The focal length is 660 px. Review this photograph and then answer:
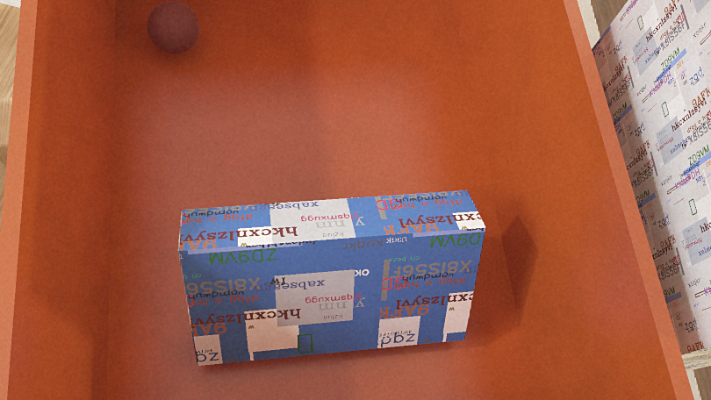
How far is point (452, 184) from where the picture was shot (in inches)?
20.07

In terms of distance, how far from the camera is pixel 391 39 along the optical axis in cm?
55.4

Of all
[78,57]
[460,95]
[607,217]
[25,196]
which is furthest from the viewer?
[460,95]

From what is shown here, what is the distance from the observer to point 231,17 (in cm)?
54.6

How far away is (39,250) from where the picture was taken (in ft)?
1.041

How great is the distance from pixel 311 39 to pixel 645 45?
0.886ft

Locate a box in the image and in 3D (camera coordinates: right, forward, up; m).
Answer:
[329, 275], at (-0.015, 0.391, -0.044)

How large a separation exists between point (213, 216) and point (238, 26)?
0.218 metres

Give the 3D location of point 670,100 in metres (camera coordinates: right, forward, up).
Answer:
(0.163, 0.346, 0.052)

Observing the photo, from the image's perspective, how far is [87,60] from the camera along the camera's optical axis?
43.3cm

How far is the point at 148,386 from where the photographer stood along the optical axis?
0.432 meters

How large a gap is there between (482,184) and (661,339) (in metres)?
0.224

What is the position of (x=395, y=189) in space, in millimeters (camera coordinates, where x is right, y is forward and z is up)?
(30, 503, 8)

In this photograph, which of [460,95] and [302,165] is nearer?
[302,165]

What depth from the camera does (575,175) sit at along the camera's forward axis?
37.5 centimetres

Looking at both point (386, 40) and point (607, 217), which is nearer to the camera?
point (607, 217)

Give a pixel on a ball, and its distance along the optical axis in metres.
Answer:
[173,27], 0.494 metres

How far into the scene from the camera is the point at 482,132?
0.523 m

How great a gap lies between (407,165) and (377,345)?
0.480 ft
